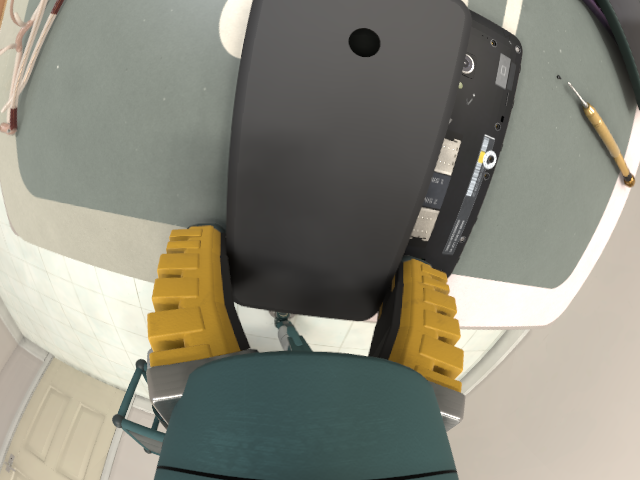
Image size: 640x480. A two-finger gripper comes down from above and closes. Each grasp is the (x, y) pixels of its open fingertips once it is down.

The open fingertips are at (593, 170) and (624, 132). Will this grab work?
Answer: Yes

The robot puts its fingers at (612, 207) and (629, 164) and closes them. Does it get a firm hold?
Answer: No

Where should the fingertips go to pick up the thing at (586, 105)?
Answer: [[599, 158], [610, 125]]

